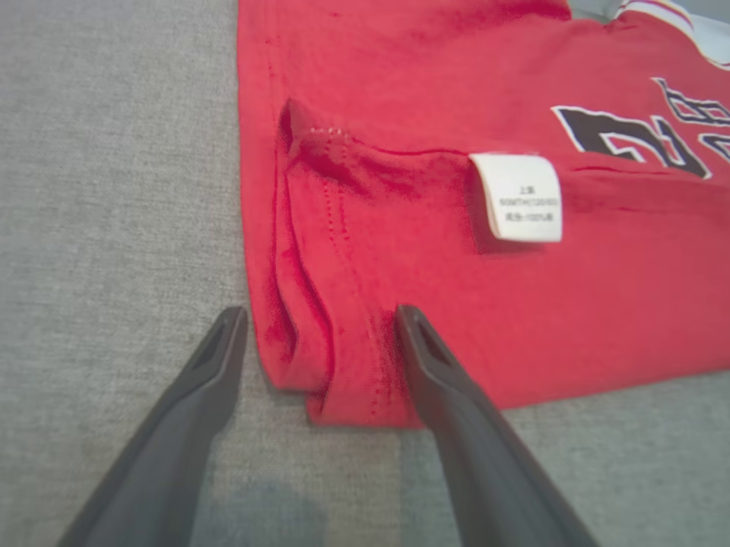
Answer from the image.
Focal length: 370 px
1. What's the distance from my viewpoint to the spot at pixel column 441, row 416? Round it.
About 0.08 m
2. How far does the spot at pixel column 278, row 488 lie from the point of view of this shot? Round it.
About 0.08 m
3. Tell me: the spot at pixel column 576, row 213 or the spot at pixel column 447, row 366, which is nearer the camera?
The spot at pixel column 447, row 366
4. Depth to the spot at pixel column 240, row 140, please. Round it.
About 0.12 m
5. I'd like the distance from the camera to the spot at pixel column 397, row 137. Round it.
About 0.12 m
6. How far is the spot at pixel column 423, row 173 from where the picture was taken? Round it.
About 0.12 m
